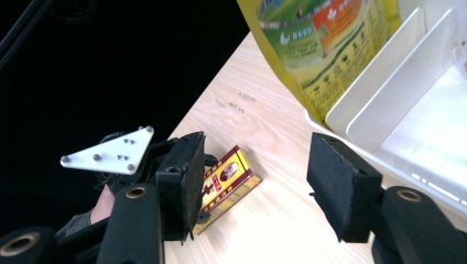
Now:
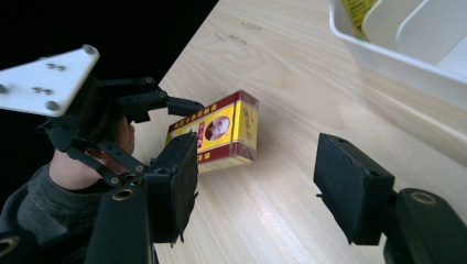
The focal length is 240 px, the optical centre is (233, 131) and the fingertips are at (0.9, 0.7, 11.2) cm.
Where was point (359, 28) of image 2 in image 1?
[323, 121]
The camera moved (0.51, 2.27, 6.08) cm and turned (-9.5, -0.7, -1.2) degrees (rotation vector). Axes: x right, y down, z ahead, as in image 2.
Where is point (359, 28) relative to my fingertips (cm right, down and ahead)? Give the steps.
In image 1: (323, 121)
Lens distortion: small
Without the rotation = (323, 121) rotated by (9.5, 0.7, 1.2) degrees = (329, 82)
Disparity in y = 82 - 28 = 54 px
Pixels from centre = 82 - 131 = -49 px
Depth = (focal length × move down - pixels from centre × move ahead) / disparity = (240 × 2.27 - (-49) × 6.08) / 54 = (544.8 - (-297.92)) / 54 = 842.72 / 54 = 15.6 cm
Right of the camera ≈ 8.3 cm
Down from the camera ≈ -6.8 cm
Offset = (right, down, depth) - fingertips = (8.3, -6.8, 15.6) - (0.9, 0.7, 11.2) = (7.4, -7.5, 4.4) cm
Between the fingers? no
